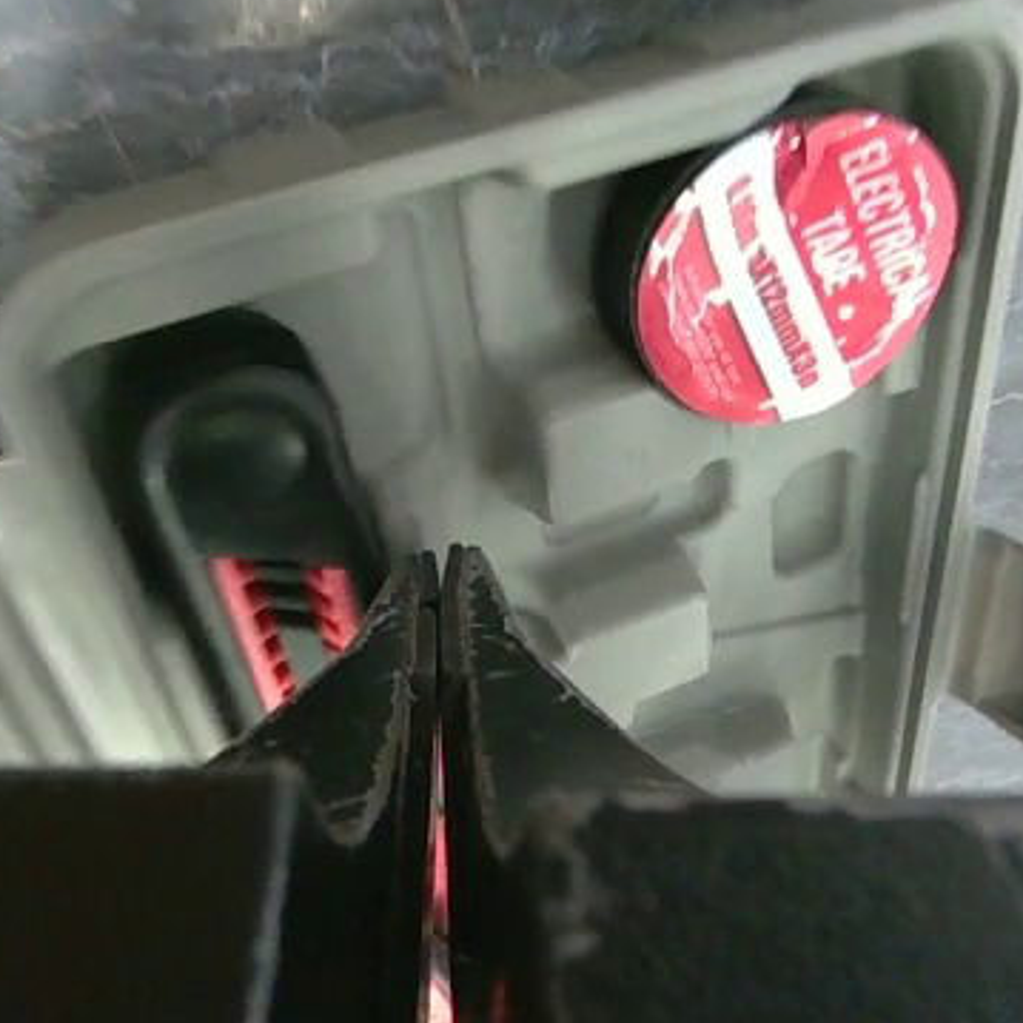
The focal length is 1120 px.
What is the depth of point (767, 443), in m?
0.16
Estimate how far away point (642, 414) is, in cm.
14.5
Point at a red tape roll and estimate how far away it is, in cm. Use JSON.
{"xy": [796, 260], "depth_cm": 13.0}
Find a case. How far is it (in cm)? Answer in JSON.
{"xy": [665, 463], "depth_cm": 15.1}
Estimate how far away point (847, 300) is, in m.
0.14
